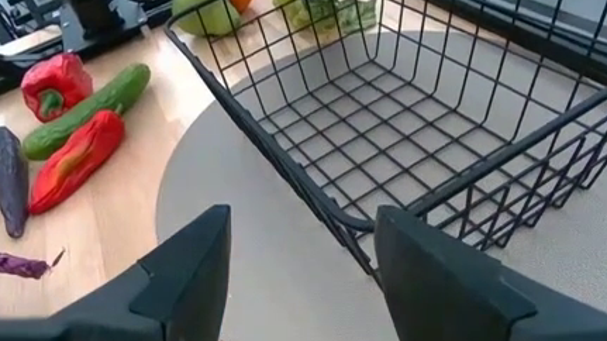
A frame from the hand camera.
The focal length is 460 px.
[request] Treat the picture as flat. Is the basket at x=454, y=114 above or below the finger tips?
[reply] above
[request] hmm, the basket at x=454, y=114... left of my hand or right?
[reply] right
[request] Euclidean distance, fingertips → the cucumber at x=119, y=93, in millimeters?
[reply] 436 millimeters
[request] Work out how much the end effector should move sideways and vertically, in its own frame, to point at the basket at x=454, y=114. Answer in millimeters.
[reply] 143 millimeters to the right, then 47 millimeters down
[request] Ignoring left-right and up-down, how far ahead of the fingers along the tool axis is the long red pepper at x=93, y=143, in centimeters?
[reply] 32.3 centimeters
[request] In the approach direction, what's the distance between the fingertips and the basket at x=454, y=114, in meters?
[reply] 0.269 meters
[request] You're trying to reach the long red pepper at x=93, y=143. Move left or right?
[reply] left
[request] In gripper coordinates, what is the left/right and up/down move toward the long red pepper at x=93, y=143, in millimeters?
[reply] 183 millimeters to the left, then 91 millimeters down
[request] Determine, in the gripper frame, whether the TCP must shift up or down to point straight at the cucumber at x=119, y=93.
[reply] down
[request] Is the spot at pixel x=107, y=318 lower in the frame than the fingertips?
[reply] yes
